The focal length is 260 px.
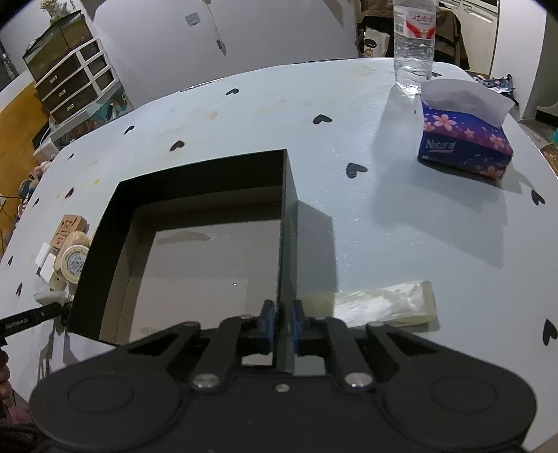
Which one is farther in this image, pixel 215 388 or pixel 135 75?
pixel 135 75

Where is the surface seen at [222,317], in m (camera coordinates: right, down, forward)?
(-0.055, 0.066, 0.218)

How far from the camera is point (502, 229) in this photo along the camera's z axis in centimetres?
20.4

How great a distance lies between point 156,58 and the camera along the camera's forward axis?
862 millimetres

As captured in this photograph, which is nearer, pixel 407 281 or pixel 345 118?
pixel 407 281

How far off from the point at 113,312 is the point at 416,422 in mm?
283

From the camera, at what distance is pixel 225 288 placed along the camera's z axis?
0.762 ft

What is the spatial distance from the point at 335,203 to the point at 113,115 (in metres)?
1.207

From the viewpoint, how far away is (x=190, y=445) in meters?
0.034

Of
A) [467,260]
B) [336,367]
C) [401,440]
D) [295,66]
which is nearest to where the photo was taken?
[401,440]

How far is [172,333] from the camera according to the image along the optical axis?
77 mm

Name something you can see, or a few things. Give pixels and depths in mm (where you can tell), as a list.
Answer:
- floral tissue box (464, 139): 214 mm
- open black box (287, 227)
- clear plastic strip (383, 305)
- heart-patterned table (243, 115): 386 mm
- water bottle (413, 45)

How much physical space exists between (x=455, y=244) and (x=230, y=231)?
22.7 centimetres

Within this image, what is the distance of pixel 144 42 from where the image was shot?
77.6cm

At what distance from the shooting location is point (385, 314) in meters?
0.181

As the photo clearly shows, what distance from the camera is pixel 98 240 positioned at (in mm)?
217

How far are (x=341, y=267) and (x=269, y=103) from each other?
31.6cm

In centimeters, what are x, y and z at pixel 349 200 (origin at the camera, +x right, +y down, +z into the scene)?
(6.7, -4.3, 25.9)
